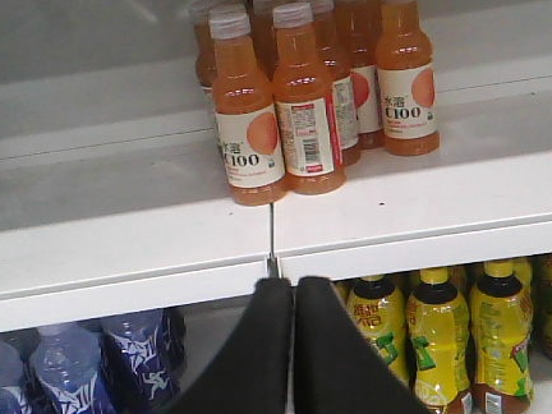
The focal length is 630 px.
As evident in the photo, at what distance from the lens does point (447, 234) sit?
1.859ft

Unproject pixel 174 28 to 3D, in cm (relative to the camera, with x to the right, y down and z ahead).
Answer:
(-13.4, -23.4, 82.2)

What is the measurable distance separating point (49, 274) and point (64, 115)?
1.076 ft

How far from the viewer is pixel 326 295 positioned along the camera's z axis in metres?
0.107

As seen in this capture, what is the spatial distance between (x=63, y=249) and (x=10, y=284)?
64 mm

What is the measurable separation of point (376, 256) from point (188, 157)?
0.345m

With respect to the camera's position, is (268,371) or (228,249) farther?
(228,249)

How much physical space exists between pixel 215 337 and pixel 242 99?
18.15 inches

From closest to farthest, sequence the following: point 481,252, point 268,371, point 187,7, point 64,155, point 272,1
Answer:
point 268,371 < point 481,252 < point 272,1 < point 187,7 < point 64,155

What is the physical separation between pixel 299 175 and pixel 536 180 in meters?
0.238

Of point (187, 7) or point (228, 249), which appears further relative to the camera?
point (187, 7)

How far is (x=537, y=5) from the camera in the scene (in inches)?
31.90

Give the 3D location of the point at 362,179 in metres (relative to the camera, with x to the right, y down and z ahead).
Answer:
(0.094, -0.030, 0.691)

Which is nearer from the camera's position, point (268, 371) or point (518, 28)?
point (268, 371)

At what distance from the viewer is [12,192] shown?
2.673 feet

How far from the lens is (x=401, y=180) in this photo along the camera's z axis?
0.673m

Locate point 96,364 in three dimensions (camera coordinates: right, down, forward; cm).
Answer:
(-20.0, 17.6, 72.9)

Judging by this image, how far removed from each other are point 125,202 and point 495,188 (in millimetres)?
405

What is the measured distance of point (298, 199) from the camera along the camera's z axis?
67.1 cm

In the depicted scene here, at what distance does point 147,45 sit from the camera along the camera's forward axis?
831mm

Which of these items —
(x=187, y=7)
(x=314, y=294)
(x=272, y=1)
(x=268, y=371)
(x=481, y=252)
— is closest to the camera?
(x=268, y=371)

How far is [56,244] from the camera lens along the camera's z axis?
0.665m

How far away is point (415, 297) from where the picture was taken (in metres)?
0.693
